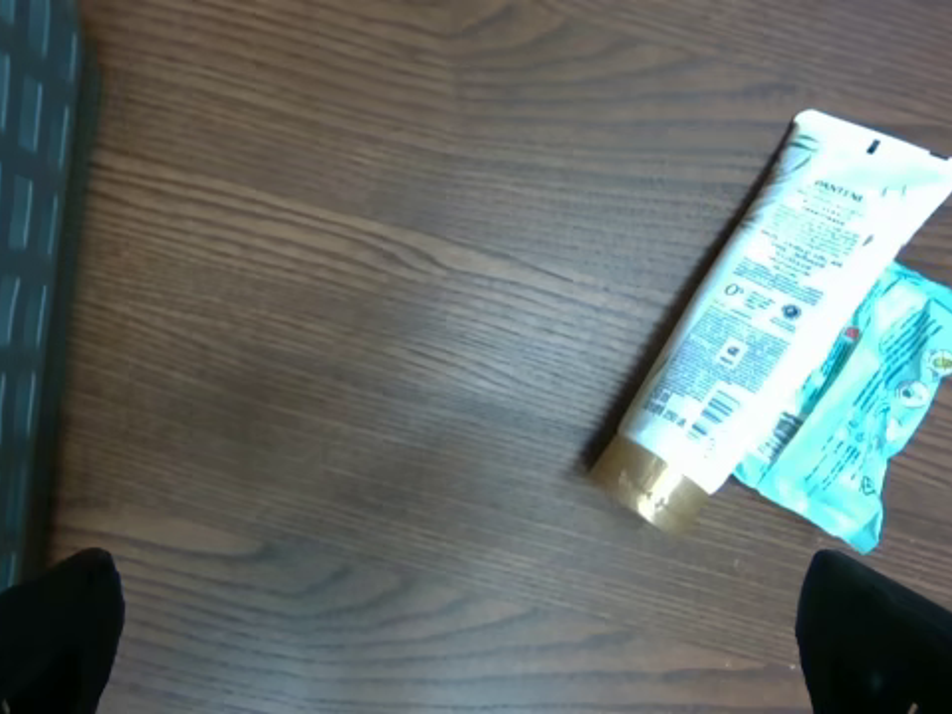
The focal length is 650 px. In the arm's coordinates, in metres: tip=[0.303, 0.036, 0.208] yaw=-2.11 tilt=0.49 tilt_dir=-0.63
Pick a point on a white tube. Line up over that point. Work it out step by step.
White tube: at (853, 191)
Spot straight below the gripper: (424, 443)
Gap right in the image ≈ 0.192 m
Gap up in the image ≈ 0.117 m
Image right, in the arm's axes = (cos(yaw), sin(yaw)) = (cos(-2.11), sin(-2.11)) = (-0.513, -0.858)
Image up, in the arm's axes = (-sin(yaw), cos(yaw)) = (0.858, -0.513)
Move = gap right × image right + gap up × image up = 0.192 × (-0.513, -0.858) + 0.117 × (0.858, -0.513) = (0.002, -0.225) m
Goal = tip + move = (0.303, 0.036) + (0.002, -0.225) = (0.305, -0.189) m
Distance to move = √(0.002² + (-0.225)²) = 0.225 m
Lined up already (within 0.02 m)? 0.225 ≥ 0.02, so no
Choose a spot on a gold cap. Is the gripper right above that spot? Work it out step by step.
Gold cap: at (633, 475)
Spot straight below the gripper: (424, 443)
Gap right in the image ≈ 0.090 m
Gap up in the image ≈ -0.009 m
Image right, in the arm's axes = (cos(yaw), sin(yaw)) = (cos(-2.11), sin(-2.11)) = (-0.513, -0.858)
Image up, in the arm's axes = (-sin(yaw), cos(yaw)) = (0.858, -0.513)
Move = gap right × image right + gap up × image up = 0.090 × (-0.513, -0.858) + (-0.009) × (0.858, -0.513) = (-0.054, -0.073) m
Goal = tip + move = (0.303, 0.036) + (-0.054, -0.073) = (0.249, -0.037) m
Distance to move = √((-0.054)² + (-0.073)²) = 0.091 m
Lined up (within 0.02 m)? 0.091 ≥ 0.02, so no
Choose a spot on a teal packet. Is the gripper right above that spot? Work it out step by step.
Teal packet: at (919, 336)
Spot straight below the gripper: (424, 443)
Gap right in the image ≈ 0.217 m
Gap up in the image ≈ 0.052 m
Image right, in the arm's axes = (cos(yaw), sin(yaw)) = (cos(-2.11), sin(-2.11)) = (-0.513, -0.858)
Image up, in the arm's axes = (-sin(yaw), cos(yaw)) = (0.858, -0.513)
Move = gap right × image right + gap up × image up = 0.217 × (-0.513, -0.858) + 0.052 × (0.858, -0.513) = (-0.067, -0.213) m
Goal = tip + move = (0.303, 0.036) + (-0.067, -0.213) = (0.236, -0.177) m
Distance to move = √((-0.067)² + (-0.213)²) = 0.223 m
Lined up (within 0.02 m)? 0.223 ≥ 0.02, so no
